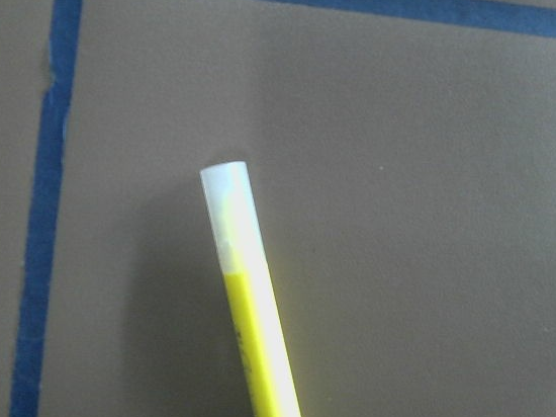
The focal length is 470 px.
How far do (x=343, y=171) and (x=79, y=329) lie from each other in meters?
0.109

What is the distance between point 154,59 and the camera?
0.545 ft

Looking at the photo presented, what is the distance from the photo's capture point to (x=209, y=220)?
0.547ft

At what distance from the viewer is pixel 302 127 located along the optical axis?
0.166 m

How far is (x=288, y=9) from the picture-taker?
16.6cm

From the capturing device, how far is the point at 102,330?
0.168 meters

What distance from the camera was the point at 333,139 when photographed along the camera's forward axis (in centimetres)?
16.6

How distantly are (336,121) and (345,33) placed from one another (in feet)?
0.103

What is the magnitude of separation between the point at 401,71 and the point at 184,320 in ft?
0.387

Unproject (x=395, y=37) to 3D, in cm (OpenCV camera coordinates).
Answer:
(4.2, -6.1, 16.6)

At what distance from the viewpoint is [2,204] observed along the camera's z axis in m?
0.167

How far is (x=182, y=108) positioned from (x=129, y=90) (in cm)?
1.9

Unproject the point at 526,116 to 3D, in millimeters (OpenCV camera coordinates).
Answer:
(90, -33, 166)

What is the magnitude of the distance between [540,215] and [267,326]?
0.106 m

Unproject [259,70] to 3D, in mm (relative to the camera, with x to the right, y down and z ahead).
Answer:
(-7, -49, 166)

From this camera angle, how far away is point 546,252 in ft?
0.548

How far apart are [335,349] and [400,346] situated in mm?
24

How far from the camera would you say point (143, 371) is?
16.8 cm
